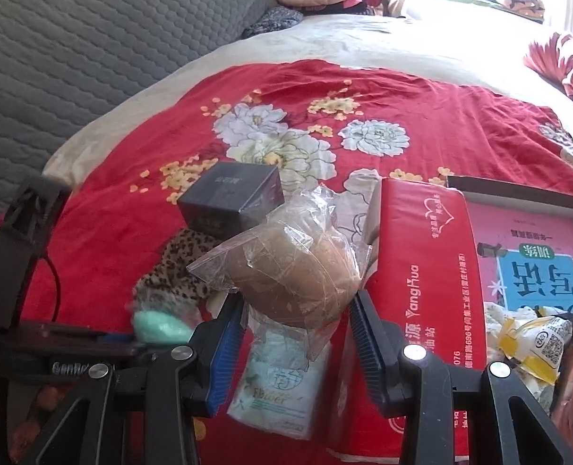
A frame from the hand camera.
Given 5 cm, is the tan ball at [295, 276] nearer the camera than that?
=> no
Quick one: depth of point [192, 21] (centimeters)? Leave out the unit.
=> 86.7
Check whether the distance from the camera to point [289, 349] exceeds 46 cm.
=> no
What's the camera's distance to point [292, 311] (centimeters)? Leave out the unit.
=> 9.6
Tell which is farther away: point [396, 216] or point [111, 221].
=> point [111, 221]
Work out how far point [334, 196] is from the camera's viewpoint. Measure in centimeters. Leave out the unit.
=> 31.2
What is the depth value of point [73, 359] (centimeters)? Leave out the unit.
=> 9.9
